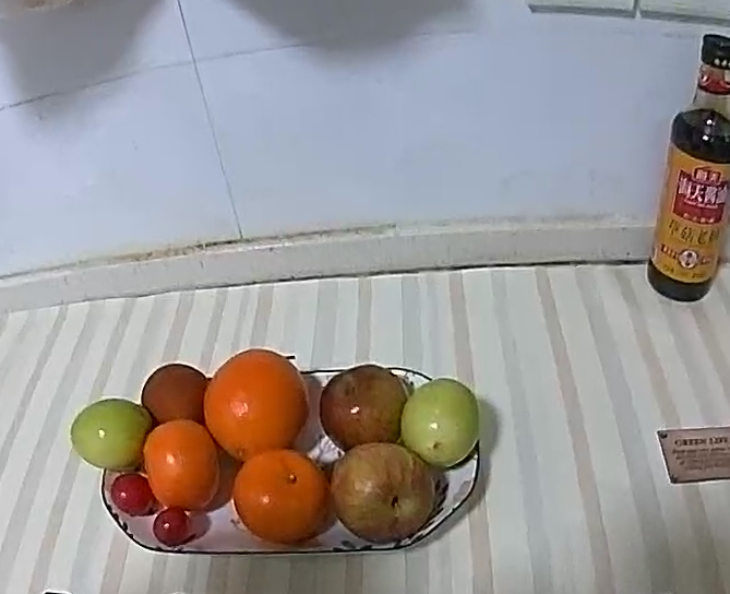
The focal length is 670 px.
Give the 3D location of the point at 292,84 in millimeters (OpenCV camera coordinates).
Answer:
(-59, -179, 545)

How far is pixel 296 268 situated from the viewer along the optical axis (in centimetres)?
65.9

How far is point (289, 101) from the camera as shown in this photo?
1.820 ft

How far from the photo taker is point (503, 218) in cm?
63.4

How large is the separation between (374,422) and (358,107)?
26.8cm

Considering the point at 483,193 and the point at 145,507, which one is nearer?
the point at 145,507

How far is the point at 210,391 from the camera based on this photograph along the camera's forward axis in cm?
47.1

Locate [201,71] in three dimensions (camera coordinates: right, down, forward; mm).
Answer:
(-134, -192, 532)

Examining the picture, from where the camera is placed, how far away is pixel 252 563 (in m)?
0.439

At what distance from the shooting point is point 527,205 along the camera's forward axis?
62.3 centimetres

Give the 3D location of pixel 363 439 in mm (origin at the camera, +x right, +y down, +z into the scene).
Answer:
(-1, 97, 456)

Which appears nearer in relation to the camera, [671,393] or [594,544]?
[594,544]

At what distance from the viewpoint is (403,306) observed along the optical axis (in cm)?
62.1

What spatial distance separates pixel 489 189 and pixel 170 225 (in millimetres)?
304

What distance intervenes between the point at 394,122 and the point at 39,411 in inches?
16.25

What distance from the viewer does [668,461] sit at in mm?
466

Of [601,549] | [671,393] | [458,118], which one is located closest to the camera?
[601,549]

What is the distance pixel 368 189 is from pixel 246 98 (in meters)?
0.140

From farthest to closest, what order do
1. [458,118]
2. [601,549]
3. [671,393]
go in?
1. [458,118]
2. [671,393]
3. [601,549]

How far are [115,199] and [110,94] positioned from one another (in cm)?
11.4

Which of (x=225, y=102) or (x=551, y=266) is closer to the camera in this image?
(x=225, y=102)

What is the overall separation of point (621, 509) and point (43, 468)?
0.470m

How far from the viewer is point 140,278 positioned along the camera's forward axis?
66.5cm
